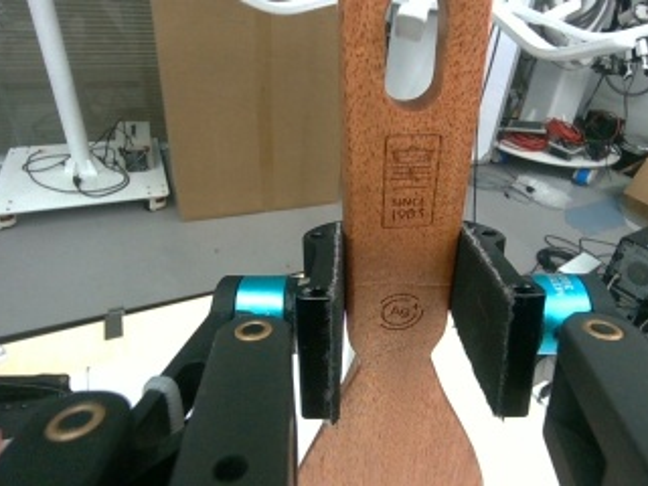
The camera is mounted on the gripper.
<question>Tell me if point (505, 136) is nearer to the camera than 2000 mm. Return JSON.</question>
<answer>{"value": false}</answer>
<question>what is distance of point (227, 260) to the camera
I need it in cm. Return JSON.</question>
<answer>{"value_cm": 170.4}</answer>
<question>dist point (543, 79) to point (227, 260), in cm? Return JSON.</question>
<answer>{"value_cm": 231.0}</answer>
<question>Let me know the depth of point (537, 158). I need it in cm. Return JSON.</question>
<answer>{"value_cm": 254.0}</answer>
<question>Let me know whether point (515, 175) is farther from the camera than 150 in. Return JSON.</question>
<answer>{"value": false}</answer>
